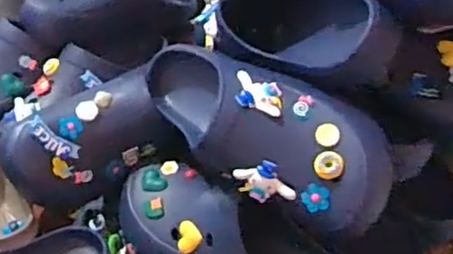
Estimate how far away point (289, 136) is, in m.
0.55
